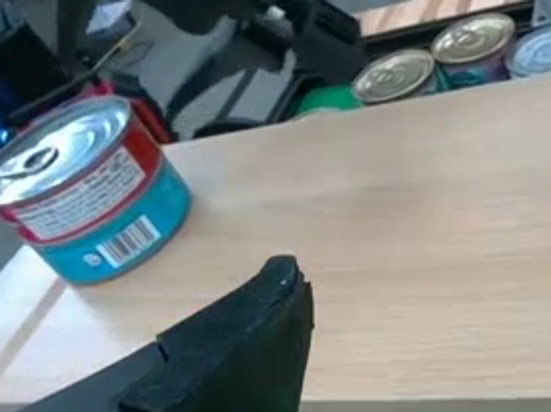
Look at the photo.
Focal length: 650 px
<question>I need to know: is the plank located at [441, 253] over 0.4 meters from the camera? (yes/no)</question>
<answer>no</answer>
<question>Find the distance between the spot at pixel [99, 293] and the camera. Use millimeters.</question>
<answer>Maybe 376 millimeters.</answer>
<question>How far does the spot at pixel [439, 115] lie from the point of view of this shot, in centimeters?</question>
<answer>Depth: 34.2 centimeters.</answer>
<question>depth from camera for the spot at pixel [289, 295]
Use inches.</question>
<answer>Close to 3.7 inches.</answer>
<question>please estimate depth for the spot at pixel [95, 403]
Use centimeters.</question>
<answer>Its depth is about 6.7 centimeters.</answer>
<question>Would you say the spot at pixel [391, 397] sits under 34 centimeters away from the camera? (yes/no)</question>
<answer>yes</answer>
